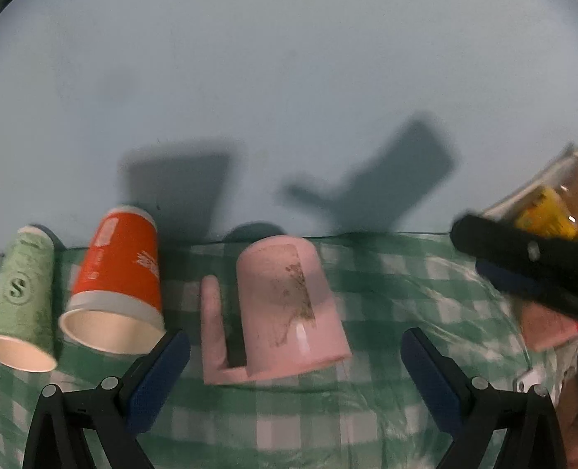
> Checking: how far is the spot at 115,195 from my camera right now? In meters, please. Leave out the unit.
0.181
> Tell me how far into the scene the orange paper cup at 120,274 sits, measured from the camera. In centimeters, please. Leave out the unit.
13.9
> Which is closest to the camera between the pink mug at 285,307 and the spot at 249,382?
pink mug at 285,307
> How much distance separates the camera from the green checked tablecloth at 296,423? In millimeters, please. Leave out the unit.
163
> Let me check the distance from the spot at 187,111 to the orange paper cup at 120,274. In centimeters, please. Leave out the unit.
11.4
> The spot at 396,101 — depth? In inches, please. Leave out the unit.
6.0
